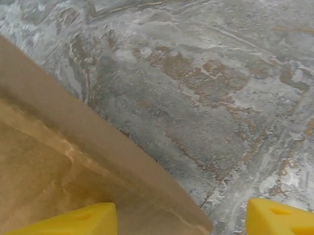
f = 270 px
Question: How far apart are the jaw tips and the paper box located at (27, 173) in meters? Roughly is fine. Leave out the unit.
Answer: 0.05

